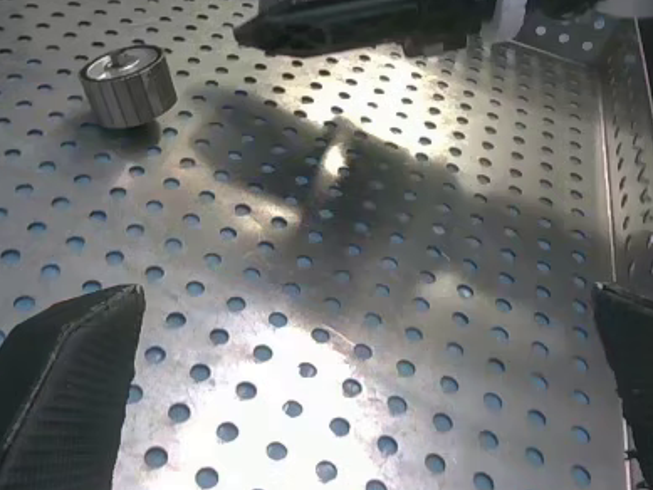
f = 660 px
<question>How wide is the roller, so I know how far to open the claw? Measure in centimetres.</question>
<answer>3.5 centimeters.</answer>
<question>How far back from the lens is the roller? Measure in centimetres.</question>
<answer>26.0 centimeters.</answer>
